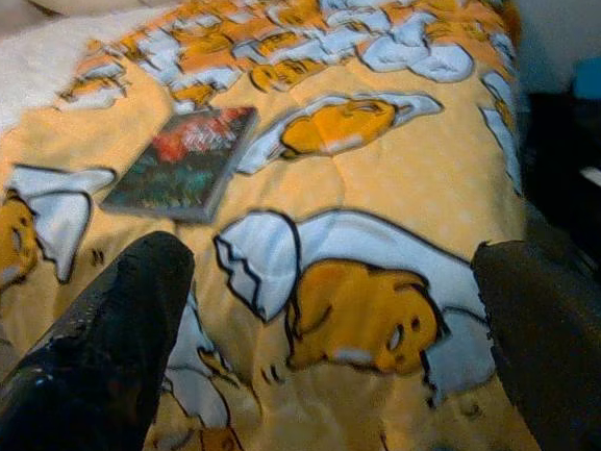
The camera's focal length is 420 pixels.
point x=266, y=404 or point x=125, y=268 in front - point x=125, y=268
3D dist point x=125, y=268 to the book seen at x=183, y=160 - 46 cm
the book seen at x=183, y=160 camera range - 51 cm
point x=374, y=139 / point x=266, y=404 distance - 31 cm
more remote of point x=239, y=136 and point x=425, y=186 - point x=239, y=136
depth to point x=398, y=198 - 40 cm
closer to viewer point x=349, y=208 vs point x=374, y=139 - point x=349, y=208
point x=239, y=136–point x=349, y=208 distance - 20 cm
